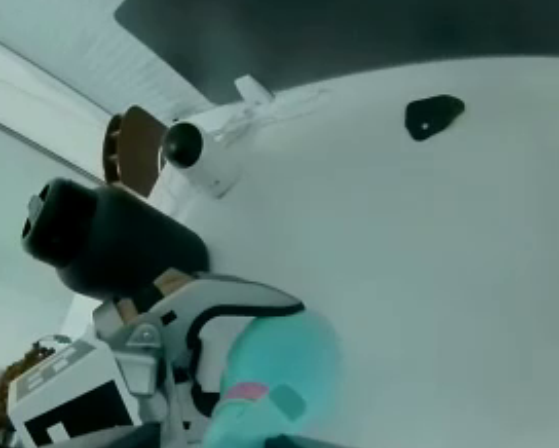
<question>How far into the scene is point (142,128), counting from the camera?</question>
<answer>566 millimetres.</answer>
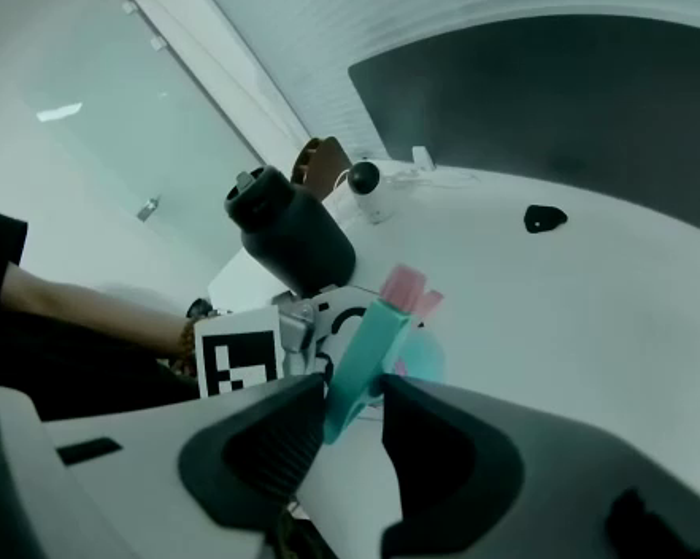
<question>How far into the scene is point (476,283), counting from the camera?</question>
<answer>296 millimetres.</answer>
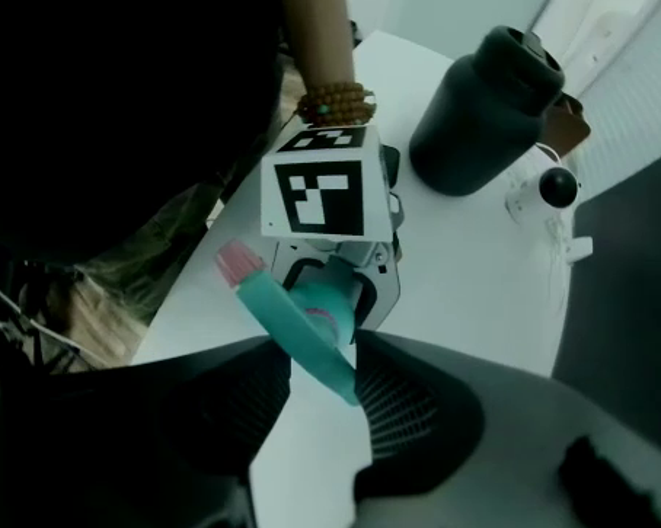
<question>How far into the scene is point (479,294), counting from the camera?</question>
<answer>284 millimetres.</answer>
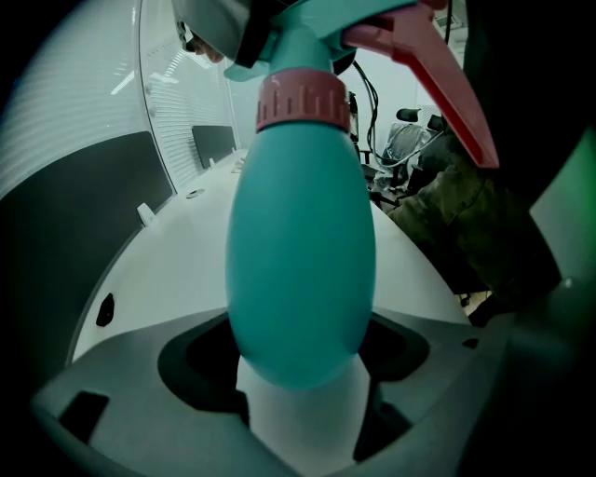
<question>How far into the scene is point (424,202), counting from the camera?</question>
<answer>154 millimetres.</answer>
